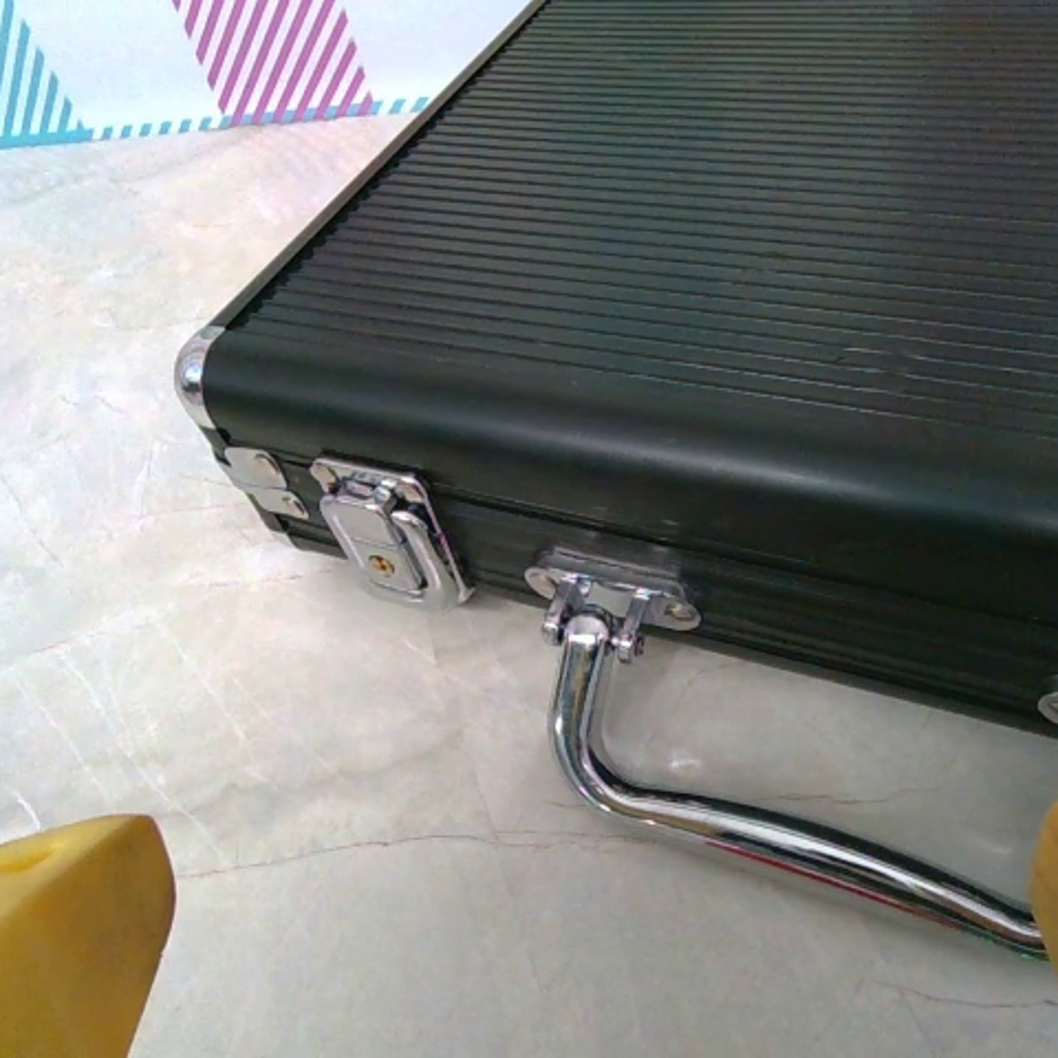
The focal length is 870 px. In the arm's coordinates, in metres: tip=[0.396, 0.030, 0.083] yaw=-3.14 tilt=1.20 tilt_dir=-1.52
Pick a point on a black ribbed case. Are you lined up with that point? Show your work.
Black ribbed case: at (816, 287)
Spot straight below the gripper: (654, 1024)
Error right in the image ≈ 0.042 m
Error up in the image ≈ 0.107 m
Image right, in the arm's axes = (cos(yaw), sin(yaw)) = (cos(-3.14), sin(-3.14)) = (-1.000, -0.002)
Image up, in the arm's axes = (-sin(yaw), cos(yaw)) = (0.002, -1.000)
Move = error right × image right + error up × image up = 0.042 × (-1.000, -0.002) + 0.107 × (0.002, -1.000) = (-0.042, -0.107) m
Goal = tip + move = (0.396, 0.030) + (-0.042, -0.107) = (0.354, -0.077) m
Length of the move = √((-0.042)² + (-0.107)²) = 0.115 m
Lined up (within 0.02 m)? 0.115 ≥ 0.02, so no
